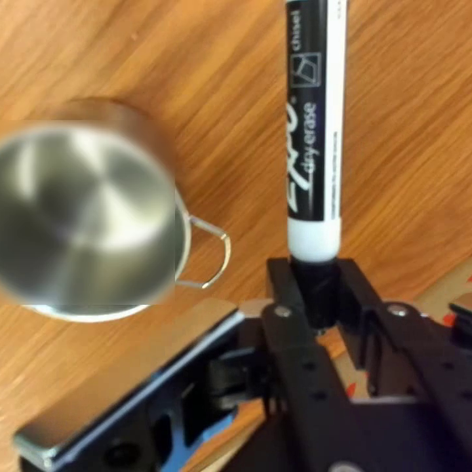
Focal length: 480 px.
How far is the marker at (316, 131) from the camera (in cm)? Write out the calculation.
Actual size: about 1.6 cm
Edge pixels: (286, 131), (341, 131)
Size in the image = 341 - 286 = 55 px
Depth = focal length * actual size / size in the image = 480 * 1.6 / 55 = 14.0 cm
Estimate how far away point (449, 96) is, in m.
0.267
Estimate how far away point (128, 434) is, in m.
0.092
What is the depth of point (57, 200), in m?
0.274
